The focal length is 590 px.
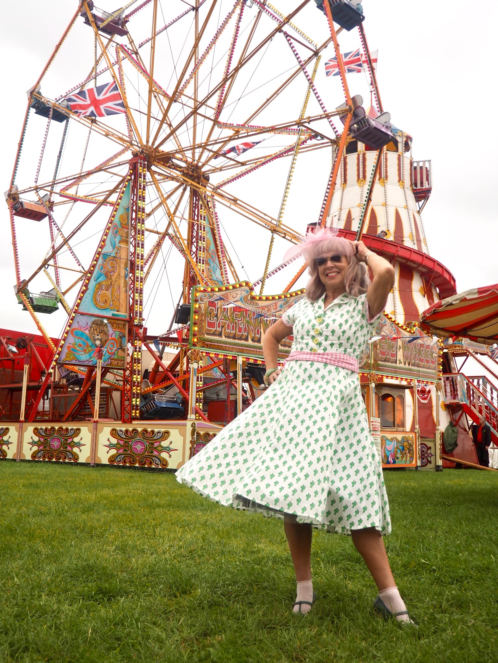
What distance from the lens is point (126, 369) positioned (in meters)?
12.9

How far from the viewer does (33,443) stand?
1273 centimetres

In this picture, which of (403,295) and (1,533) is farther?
(403,295)

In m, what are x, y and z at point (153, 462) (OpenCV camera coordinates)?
(-1.76, 2.43, 10.88)

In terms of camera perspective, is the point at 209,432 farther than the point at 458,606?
Yes

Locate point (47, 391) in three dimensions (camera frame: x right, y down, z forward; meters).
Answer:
(-6.77, 2.01, 19.69)

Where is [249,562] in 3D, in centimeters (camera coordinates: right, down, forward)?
(0, 125, 318)

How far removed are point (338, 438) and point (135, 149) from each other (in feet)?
44.5

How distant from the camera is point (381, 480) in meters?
2.37

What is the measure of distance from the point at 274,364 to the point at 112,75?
1522 cm

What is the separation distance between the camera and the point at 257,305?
11.7m

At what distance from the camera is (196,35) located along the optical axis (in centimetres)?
1478

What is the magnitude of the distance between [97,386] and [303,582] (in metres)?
10.1

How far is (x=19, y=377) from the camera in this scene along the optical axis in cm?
1847

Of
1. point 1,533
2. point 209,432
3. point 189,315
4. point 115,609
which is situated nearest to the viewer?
point 115,609

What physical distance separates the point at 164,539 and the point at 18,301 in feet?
50.6

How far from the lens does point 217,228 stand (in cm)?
1731

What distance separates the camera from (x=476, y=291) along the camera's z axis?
5.47 meters

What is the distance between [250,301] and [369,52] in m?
6.81

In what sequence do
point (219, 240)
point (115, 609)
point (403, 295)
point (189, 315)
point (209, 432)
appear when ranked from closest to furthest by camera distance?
point (115, 609) < point (209, 432) < point (189, 315) < point (219, 240) < point (403, 295)

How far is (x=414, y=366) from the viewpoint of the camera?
14.5 metres

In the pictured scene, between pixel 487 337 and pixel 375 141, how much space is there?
309 inches

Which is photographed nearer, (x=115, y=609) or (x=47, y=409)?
(x=115, y=609)
